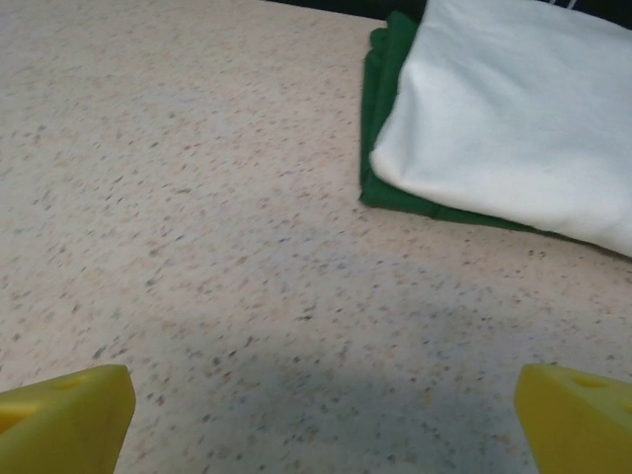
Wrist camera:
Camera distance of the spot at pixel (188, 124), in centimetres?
Roughly 25.5 cm from the viewpoint.

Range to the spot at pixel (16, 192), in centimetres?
The depth is 20.5 cm.

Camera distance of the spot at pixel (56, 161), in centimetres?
Roughly 22.3 cm.

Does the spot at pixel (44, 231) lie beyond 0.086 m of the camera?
yep

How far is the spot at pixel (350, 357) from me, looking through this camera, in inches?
Depth: 6.5 in.

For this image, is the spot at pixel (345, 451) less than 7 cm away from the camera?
nope

